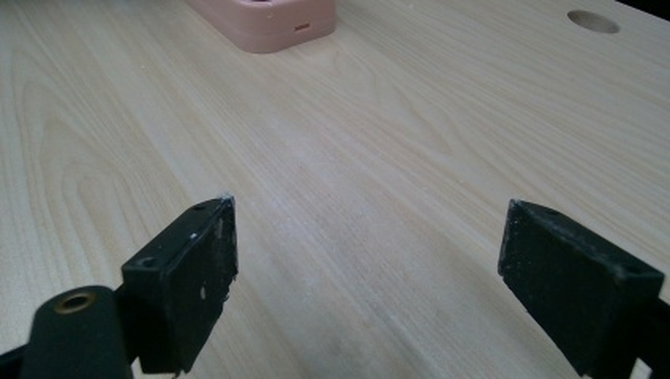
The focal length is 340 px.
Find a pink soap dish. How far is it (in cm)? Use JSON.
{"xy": [266, 26], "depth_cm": 23.2}
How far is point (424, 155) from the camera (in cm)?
19.3
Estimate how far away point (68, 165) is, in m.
0.169
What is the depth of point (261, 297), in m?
0.137
